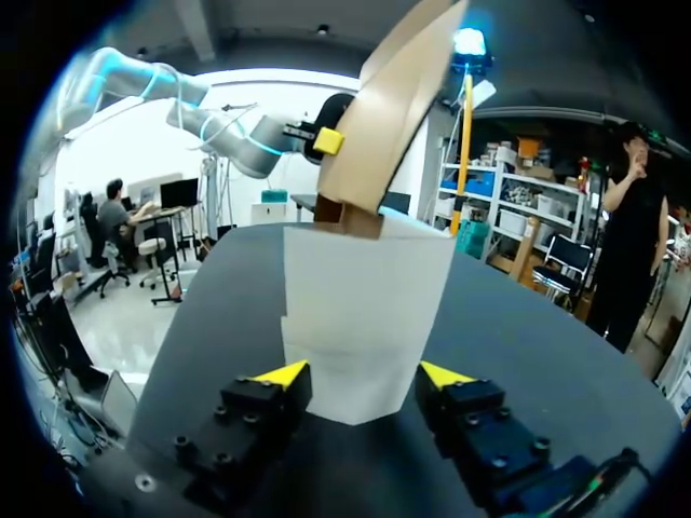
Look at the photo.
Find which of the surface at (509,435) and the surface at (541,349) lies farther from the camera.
Comparing how far the surface at (509,435) and the surface at (541,349) are from the camera, the farther is the surface at (541,349).
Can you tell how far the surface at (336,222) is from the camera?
In this image, the depth of the surface at (336,222) is roughly 29.5 cm.
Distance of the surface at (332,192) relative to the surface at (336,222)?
The surface at (336,222) and the surface at (332,192) are 12.5 cm apart.
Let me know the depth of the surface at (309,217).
The distance between the lens and the surface at (309,217) is 299.1 cm.
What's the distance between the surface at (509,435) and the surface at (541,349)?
As the crow flies, the surface at (509,435) to the surface at (541,349) is 28.6 cm.
